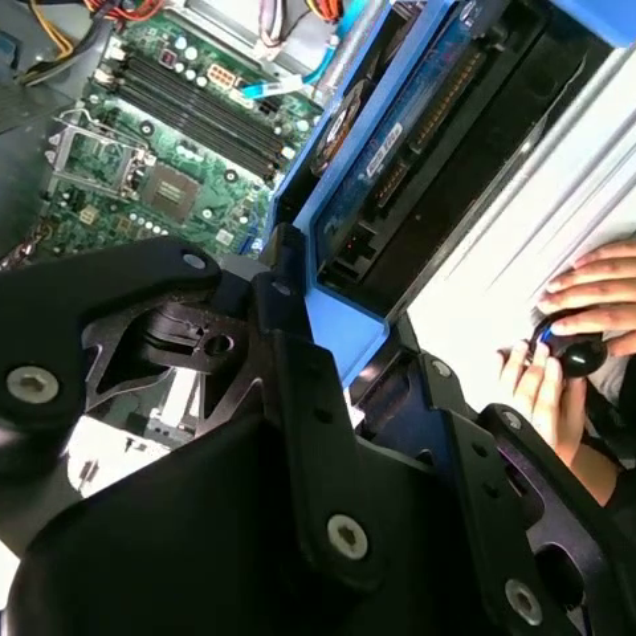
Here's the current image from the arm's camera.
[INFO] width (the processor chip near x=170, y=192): 4 centimetres
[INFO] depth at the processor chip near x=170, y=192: 44 centimetres
